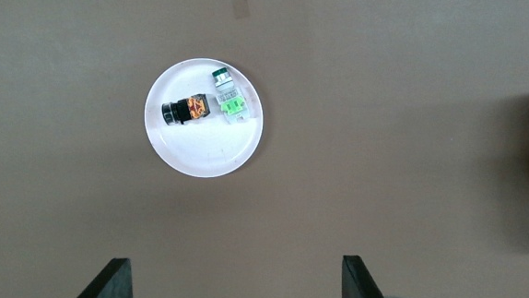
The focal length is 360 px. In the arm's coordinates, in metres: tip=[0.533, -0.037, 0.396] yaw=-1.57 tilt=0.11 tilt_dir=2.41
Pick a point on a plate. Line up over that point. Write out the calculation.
Plate: at (205, 148)
Where the gripper would land: (274, 124)
Gap right in the image ≈ -0.112 m
Gap up in the image ≈ -0.036 m
Image right, in the arm's axes = (cos(yaw), sin(yaw)) = (cos(-1.57), sin(-1.57)) = (0.001, -1.000)
Image up, in the arm's axes = (-sin(yaw), cos(yaw)) = (1.000, 0.001)
Move = gap right × image right + gap up × image up = -0.112 × (0.001, -1.000) + (-0.036) × (1.000, 0.001) = (-0.036, 0.112) m
Target = tip + move = (0.533, -0.037) + (-0.036, 0.112) = (0.497, 0.075) m
Length of the move = √((-0.036)² + 0.112²) = 0.118 m
Lined up before moving (within 0.02 m)? 0.118 ≥ 0.02, so no
